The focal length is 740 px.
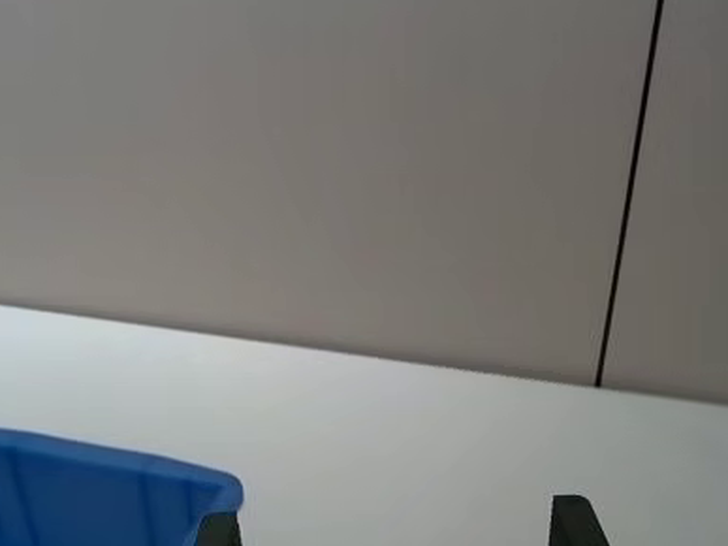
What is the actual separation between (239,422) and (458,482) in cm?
16.0

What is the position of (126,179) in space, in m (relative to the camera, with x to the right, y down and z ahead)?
(-0.192, -0.075, 0.610)

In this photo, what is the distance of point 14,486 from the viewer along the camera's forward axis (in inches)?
14.74

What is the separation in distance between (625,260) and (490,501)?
0.659ft

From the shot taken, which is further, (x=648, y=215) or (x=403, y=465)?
(x=648, y=215)

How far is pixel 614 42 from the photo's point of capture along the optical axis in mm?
477

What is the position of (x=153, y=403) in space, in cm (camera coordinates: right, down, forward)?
(-15.3, 9.5, 53.3)

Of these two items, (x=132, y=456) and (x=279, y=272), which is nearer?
(x=132, y=456)

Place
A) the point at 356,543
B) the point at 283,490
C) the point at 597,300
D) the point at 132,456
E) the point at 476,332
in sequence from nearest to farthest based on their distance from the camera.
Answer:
the point at 132,456 < the point at 356,543 < the point at 283,490 < the point at 597,300 < the point at 476,332

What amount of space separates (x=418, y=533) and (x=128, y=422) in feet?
0.737

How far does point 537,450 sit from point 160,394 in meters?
0.275

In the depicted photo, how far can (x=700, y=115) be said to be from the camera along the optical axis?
477 millimetres

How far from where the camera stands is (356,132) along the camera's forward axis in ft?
1.787

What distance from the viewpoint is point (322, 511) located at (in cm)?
42.9

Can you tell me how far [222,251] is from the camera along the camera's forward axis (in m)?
0.610

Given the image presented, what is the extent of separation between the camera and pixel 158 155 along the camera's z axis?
594 millimetres

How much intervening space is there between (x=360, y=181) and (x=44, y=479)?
0.987 feet

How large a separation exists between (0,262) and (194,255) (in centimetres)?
19.7

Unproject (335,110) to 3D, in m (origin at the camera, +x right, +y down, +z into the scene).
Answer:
(-0.020, -0.116, 0.543)

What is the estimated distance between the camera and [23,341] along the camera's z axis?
619 millimetres

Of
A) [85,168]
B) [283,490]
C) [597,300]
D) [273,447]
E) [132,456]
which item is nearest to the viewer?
[132,456]

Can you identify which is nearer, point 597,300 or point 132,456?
point 132,456

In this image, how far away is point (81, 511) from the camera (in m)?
0.368
